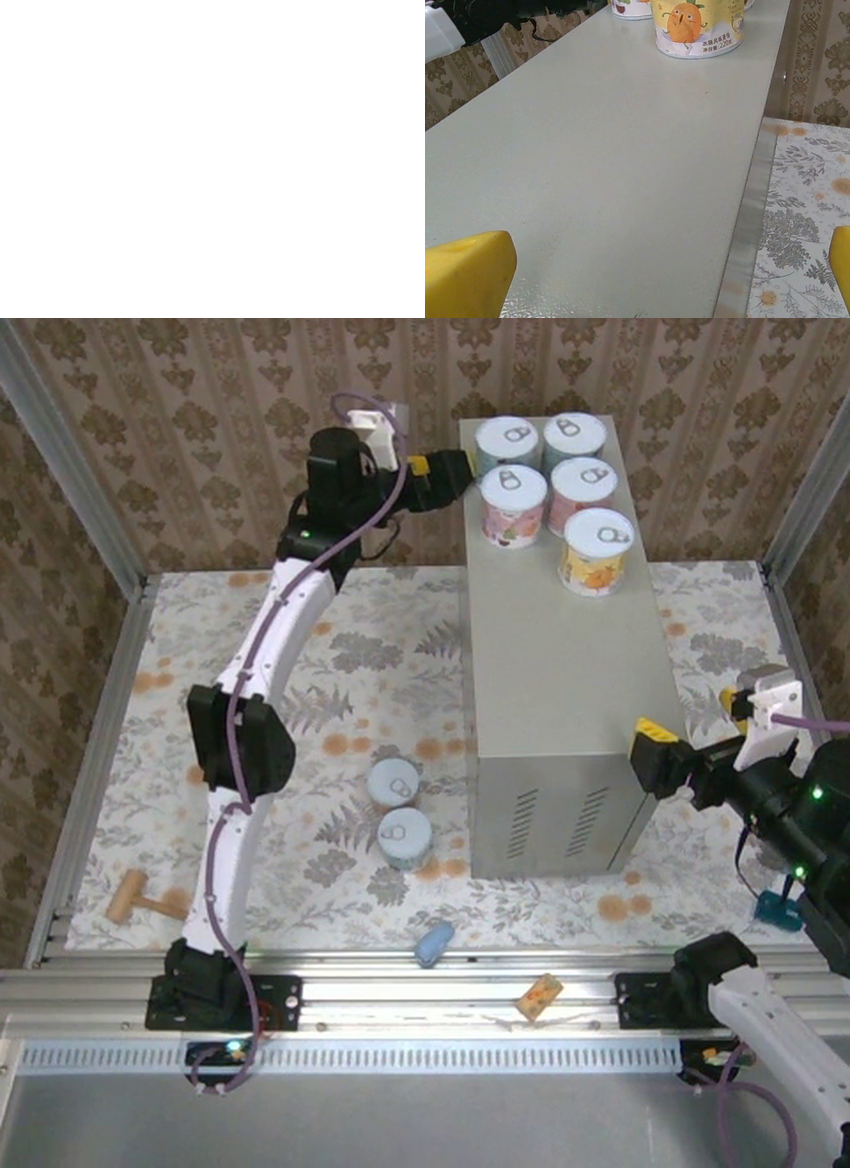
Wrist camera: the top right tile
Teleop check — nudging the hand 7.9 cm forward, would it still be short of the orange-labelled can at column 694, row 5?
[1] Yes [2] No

1

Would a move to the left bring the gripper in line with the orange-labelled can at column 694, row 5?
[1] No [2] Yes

1

